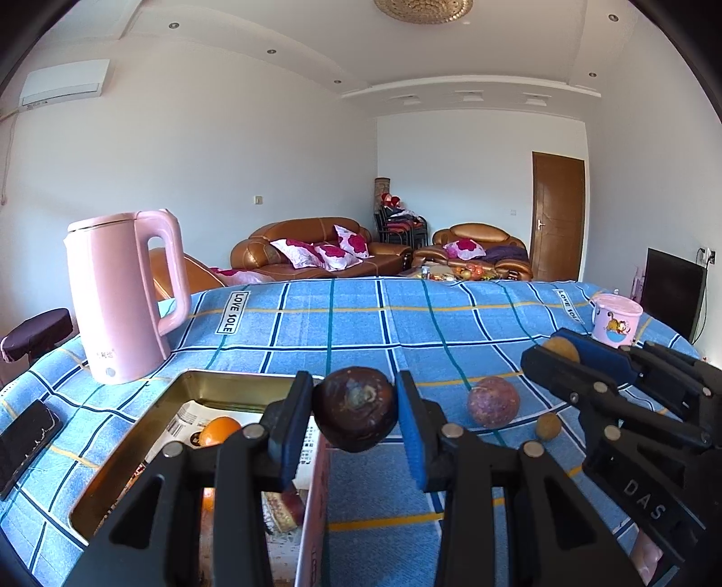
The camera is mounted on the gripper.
* **distant one of the pink tin box, the dark brown round fruit at [355, 408]:** the pink tin box
* **the dark brown round fruit at [355, 408] measured width:** 3.6 cm
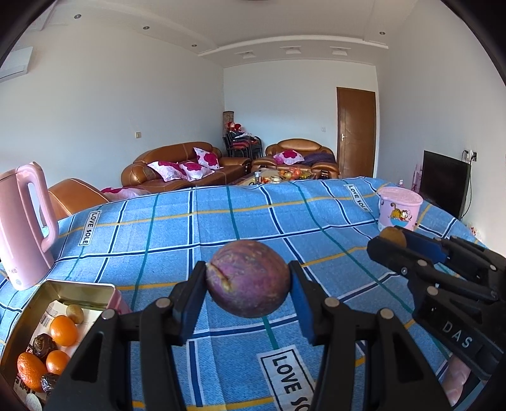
* **distant one of the purple passion fruit, the blue checked tablecloth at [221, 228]:** the blue checked tablecloth
* **the purple passion fruit measured width:** 4.6 cm
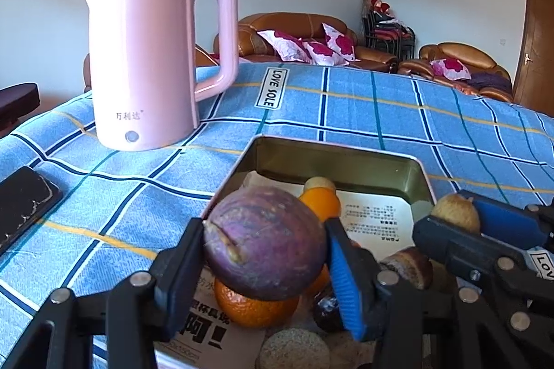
* **distant one of the round purple fruit, the pink electric kettle:** the pink electric kettle
* **the round purple fruit measured width:** 4.6 cm
